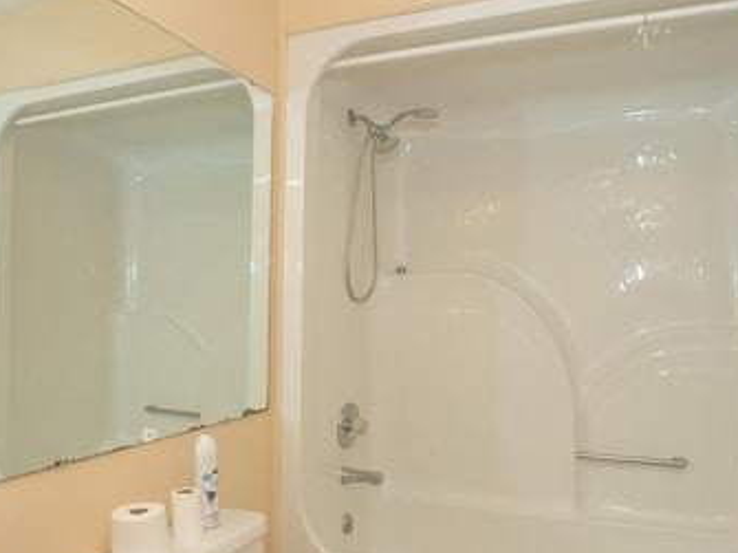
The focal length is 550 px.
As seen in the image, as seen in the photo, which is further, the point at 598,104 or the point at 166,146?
the point at 598,104

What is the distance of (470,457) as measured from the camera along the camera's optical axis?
216 cm

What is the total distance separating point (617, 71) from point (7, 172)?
1.87 metres

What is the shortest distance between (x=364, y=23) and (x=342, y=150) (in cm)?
48

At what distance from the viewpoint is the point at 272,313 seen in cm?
173

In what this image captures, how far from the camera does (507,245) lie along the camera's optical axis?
7.60 ft

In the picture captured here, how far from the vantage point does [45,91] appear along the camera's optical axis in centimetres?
117

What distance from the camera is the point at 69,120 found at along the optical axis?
1274 mm

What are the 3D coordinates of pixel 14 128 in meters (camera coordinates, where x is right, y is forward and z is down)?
(-0.72, 1.10, -0.29)

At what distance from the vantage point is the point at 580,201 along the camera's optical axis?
223 centimetres

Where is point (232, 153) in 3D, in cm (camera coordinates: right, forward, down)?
(-43, 171, -38)

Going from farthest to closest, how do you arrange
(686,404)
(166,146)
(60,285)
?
(686,404) > (166,146) > (60,285)

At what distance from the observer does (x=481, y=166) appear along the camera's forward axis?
93.5 inches

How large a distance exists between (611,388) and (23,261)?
77.6 inches

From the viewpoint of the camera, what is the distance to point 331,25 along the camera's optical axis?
175 centimetres

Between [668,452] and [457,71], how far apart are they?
61.2 inches

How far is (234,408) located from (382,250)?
105 cm

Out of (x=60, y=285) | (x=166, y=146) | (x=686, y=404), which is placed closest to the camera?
(x=60, y=285)

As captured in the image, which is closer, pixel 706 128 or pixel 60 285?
pixel 60 285

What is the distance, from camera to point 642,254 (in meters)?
2.15

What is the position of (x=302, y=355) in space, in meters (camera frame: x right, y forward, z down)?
(-0.22, 1.73, 0.26)

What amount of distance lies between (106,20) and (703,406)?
217cm

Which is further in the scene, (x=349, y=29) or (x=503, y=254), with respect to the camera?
(x=503, y=254)
